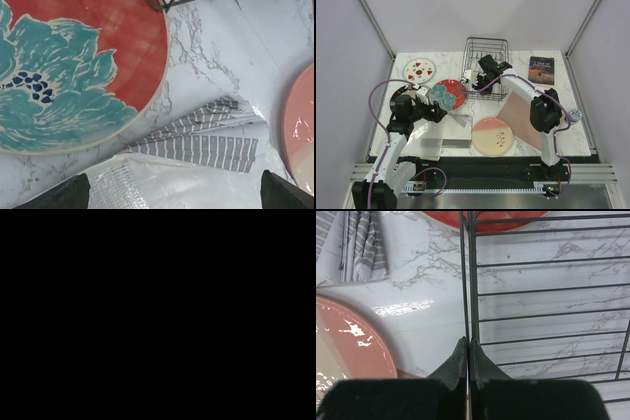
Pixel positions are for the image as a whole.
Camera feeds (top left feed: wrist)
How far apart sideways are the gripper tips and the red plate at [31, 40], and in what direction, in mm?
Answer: My estimate is 124 millimetres to the left.
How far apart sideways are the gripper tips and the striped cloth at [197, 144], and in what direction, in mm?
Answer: My estimate is 20 millimetres to the right.
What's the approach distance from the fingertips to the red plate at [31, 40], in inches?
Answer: It's 6.6 inches.
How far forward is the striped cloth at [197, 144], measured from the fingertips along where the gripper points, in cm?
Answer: Estimated 9.8 centimetres.
